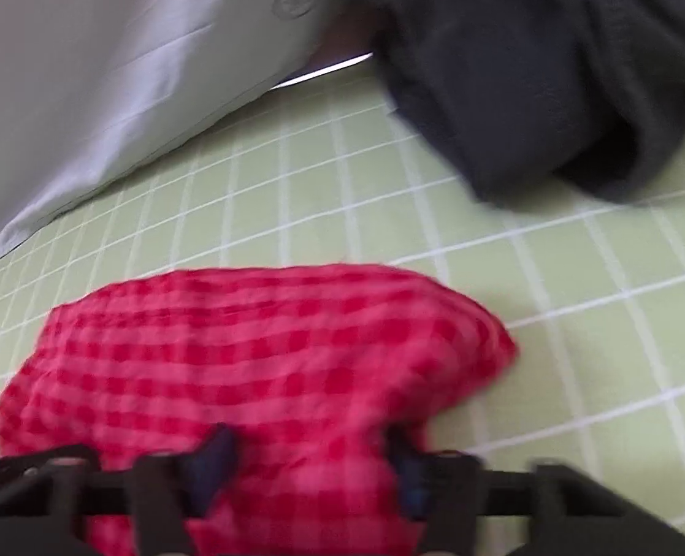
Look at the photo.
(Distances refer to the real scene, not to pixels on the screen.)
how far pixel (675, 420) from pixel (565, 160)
12.1 cm
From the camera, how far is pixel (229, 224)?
27.5 cm
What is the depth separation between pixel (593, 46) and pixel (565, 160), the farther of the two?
3.9 cm
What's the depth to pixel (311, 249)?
23.8 cm
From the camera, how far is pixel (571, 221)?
19.6 cm
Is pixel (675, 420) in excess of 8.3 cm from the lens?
Yes
